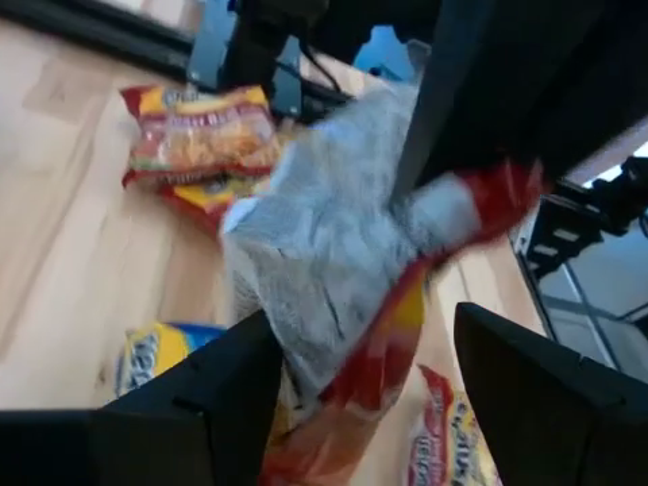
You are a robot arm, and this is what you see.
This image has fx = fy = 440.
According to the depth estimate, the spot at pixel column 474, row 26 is 2.3 in from the camera.
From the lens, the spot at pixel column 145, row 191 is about 14.4 in away.
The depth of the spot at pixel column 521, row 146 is 2.5 in.
